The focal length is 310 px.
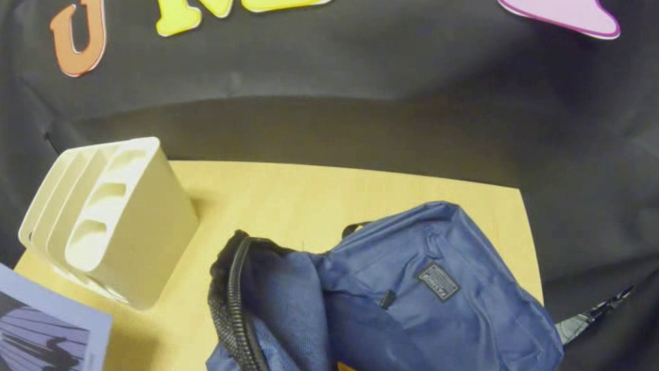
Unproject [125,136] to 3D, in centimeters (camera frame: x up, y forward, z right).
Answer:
(15.8, 59.3, -45.2)

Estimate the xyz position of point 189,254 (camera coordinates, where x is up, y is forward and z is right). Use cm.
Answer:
(-11.2, 44.1, -22.0)

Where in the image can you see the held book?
[24,344]

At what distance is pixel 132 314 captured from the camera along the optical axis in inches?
14.13

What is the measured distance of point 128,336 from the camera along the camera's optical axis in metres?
0.331

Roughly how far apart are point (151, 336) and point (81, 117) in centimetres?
59.6

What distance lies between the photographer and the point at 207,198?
52.7 centimetres

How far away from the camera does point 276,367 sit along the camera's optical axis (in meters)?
0.089

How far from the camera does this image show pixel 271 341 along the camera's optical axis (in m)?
0.098

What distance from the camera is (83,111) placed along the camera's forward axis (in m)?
0.545

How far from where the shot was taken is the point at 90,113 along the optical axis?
1.814 ft

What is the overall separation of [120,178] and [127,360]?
0.966 ft

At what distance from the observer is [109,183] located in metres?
0.361

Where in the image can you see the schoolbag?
(439, 315)

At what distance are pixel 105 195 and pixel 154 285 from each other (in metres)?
0.167

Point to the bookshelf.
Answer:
[109, 221]
